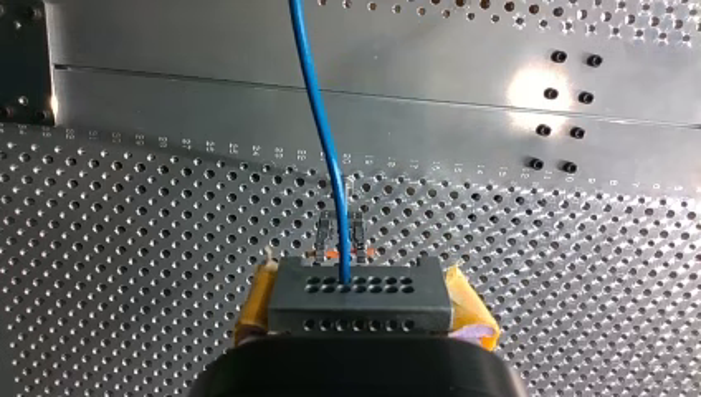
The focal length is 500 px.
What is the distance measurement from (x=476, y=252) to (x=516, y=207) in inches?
2.16

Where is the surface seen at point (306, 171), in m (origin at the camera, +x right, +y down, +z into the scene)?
(-0.041, -0.037, 0.442)

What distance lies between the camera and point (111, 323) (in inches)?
19.13

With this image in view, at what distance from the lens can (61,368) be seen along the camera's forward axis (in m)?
0.50

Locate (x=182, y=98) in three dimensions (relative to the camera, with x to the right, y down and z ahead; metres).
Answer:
(-0.143, -0.096, 0.422)

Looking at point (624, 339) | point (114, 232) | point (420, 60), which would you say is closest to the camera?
point (420, 60)

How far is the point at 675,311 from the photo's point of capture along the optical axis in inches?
19.26

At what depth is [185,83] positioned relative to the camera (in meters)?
0.42

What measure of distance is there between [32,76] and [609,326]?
1.868ft

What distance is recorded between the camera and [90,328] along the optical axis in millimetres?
487

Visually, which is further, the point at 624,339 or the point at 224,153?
the point at 624,339

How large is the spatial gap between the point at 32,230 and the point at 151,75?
18.4cm

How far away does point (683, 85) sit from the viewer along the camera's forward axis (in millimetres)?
423

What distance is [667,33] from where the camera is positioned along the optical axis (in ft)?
1.34

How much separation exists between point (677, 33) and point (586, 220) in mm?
171

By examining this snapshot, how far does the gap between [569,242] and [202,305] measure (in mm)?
353

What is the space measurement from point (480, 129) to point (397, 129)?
72mm

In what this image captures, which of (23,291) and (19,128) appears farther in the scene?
(23,291)

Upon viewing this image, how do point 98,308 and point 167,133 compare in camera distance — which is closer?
point 167,133

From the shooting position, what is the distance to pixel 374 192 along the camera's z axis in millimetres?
449

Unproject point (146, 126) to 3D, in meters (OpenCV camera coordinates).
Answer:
(-0.177, -0.074, 0.429)

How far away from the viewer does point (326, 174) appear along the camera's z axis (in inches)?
17.45

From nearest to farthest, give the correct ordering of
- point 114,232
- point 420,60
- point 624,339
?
1. point 420,60
2. point 114,232
3. point 624,339
